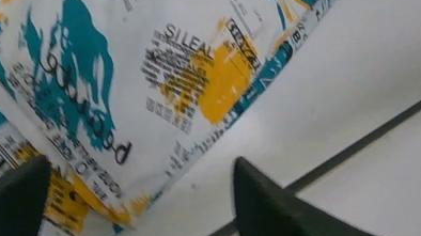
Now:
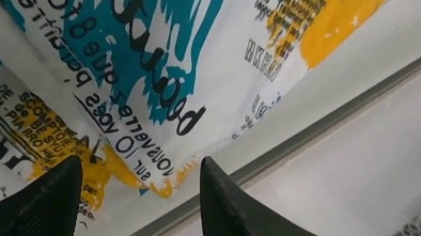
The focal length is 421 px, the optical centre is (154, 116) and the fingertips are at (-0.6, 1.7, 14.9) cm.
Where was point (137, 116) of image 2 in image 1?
[83, 146]
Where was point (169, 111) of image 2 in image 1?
[103, 141]
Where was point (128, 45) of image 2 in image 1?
[69, 102]
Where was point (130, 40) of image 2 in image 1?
[70, 98]
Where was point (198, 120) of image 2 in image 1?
[129, 152]
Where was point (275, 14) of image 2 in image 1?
[165, 85]
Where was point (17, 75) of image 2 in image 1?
[15, 126]
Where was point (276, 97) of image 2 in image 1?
[193, 145]
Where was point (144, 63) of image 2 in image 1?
[79, 110]
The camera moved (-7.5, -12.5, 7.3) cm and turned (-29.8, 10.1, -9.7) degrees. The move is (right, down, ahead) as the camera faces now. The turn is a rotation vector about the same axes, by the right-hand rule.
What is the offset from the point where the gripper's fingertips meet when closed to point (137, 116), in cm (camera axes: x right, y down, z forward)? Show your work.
Match in image 1: (83, 146)
Lens distortion: small
Without the rotation = (83, 146) rotated by (29.8, -10.1, 9.7) degrees = (5, -114)
Disparity in y = -114 - 116 = -230 px
Pixels from centre = -114 - 116 = -230 px
Depth = (focal length * move down - pixels from centre * move ahead) / disparity = (421 * (-12.5) - (-230) * 7.3) / (-230) = (-5262.5 - (-1679)) / (-230) = -3583.5 / (-230) = 15.6 cm
Right of the camera = (x - centre x) * depth / focal length = (137 - 154) * 15.6 / 421 = -0.6 cm
Down from the camera = (y - centre y) * depth / focal length = (116 - 116) * 15.6 / 421 = 0.0 cm
Offset = (right, down, depth) - fingertips = (-0.6, 0.0, 15.6) - (-0.6, 1.7, 14.9) = (0.0, -1.7, 0.7) cm
If I closed now, would that point be between the fingertips? no
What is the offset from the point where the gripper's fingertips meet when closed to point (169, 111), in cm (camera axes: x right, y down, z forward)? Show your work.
Match in image 1: (103, 141)
Lens distortion: small
Without the rotation = (103, 141) rotated by (29.8, -10.1, 9.7) degrees = (29, -115)
Disparity in y = -115 - 111 = -226 px
Pixels from centre = -115 - 116 = -231 px
Depth = (focal length * move down - pixels from centre * move ahead) / disparity = (421 * (-12.5) - (-231) * 7.3) / (-226) = (-5262.5 - (-1686.3)) / (-226) = -3576.2 / (-226) = 15.8 cm
Right of the camera = (x - centre x) * depth / focal length = (169 - 154) * 15.8 / 421 = 0.6 cm
Down from the camera = (y - centre y) * depth / focal length = (111 - 116) * 15.8 / 421 = -0.2 cm
Offset = (right, down, depth) - fingertips = (0.6, -0.2, 15.8) - (-0.6, 1.7, 14.9) = (1.2, -1.9, 0.9) cm
If I closed now, would that point be between the fingertips? no
